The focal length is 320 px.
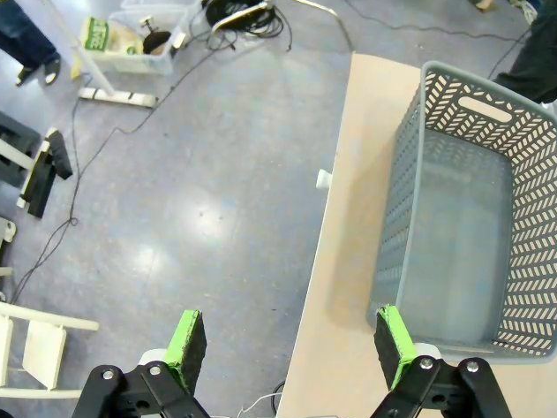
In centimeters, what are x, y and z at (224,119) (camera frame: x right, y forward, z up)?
(-24.3, 139.8, 40.3)

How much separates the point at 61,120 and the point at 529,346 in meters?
2.033

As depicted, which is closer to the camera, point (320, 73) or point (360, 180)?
point (360, 180)

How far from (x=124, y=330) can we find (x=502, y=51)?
2615mm

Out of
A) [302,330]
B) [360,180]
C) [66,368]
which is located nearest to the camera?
[302,330]

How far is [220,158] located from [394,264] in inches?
45.30

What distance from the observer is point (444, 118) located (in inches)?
14.91

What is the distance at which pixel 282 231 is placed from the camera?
1255 millimetres

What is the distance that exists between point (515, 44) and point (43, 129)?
3056 millimetres

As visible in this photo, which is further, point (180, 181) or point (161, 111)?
point (161, 111)

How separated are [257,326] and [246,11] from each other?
149.1 cm

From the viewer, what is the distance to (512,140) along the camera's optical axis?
14.20 inches

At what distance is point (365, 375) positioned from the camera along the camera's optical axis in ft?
1.125

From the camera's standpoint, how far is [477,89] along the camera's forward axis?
0.310 metres

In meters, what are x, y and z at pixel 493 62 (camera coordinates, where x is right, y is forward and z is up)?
(1.304, 1.494, 0.895)

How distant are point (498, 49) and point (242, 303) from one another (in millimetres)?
2110

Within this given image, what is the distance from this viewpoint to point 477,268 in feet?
1.191

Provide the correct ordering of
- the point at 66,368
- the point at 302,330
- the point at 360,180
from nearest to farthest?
the point at 302,330
the point at 360,180
the point at 66,368

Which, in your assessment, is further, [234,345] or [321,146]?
[321,146]

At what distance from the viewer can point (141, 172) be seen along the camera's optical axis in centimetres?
135.0

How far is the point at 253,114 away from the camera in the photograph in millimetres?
1400

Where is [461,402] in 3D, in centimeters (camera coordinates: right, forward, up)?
(5.8, 7.7, -6.1)

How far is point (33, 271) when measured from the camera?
124.6 cm
